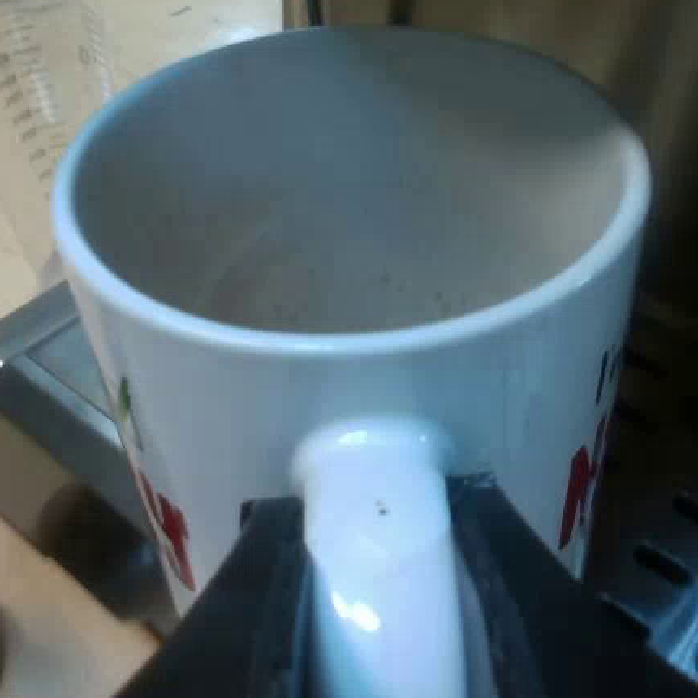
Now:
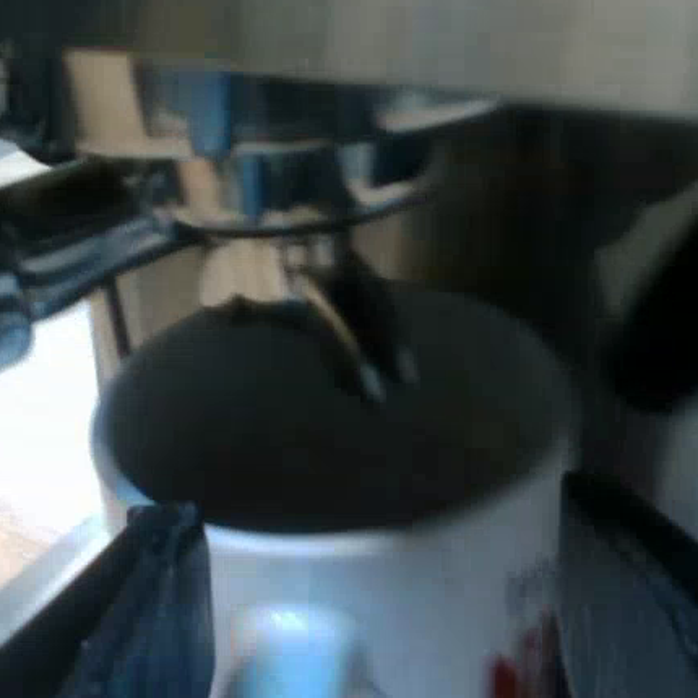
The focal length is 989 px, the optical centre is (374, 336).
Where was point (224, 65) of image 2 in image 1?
out of view
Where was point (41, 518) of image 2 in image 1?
hidden
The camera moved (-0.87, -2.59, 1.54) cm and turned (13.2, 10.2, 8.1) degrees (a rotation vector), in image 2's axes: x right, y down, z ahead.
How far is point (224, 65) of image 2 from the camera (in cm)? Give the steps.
In image 1: out of view, so can't triangulate
Depth by eye ≈ 7.4 cm
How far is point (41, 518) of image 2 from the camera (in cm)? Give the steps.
In image 1: hidden, so can't triangulate
Depth by eye ≈ 37.0 cm
